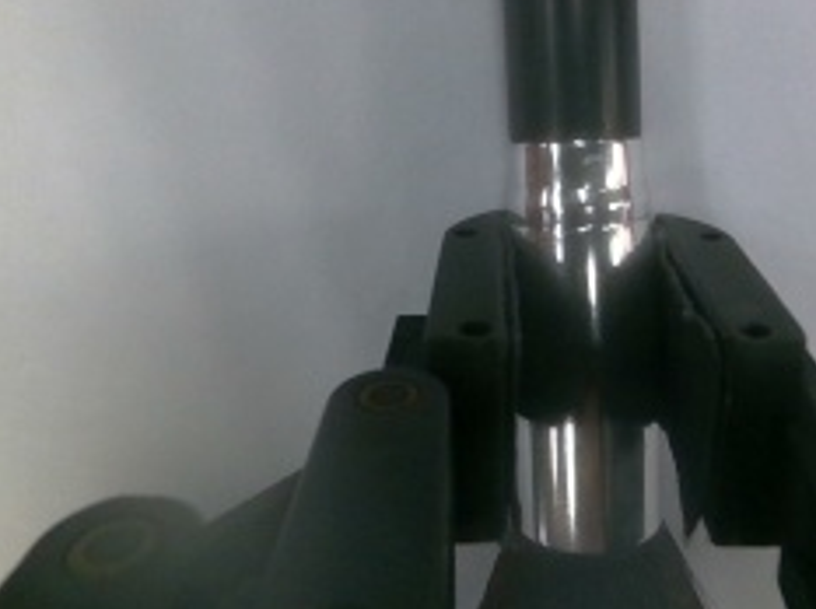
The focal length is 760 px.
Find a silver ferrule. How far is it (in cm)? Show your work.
Pixel: (590, 439)
Edge pixels: (582, 141), (587, 550)
Apparent size = √((587 − 582)² + (550 − 141)²) = 409 px
Physical size ≈ 4.6 cm
Distance = focal length × physical size / apparent size = 760 × 4.6 / 409 = 8.5 cm
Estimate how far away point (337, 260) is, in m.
0.111
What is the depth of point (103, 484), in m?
0.118
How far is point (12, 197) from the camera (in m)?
0.111
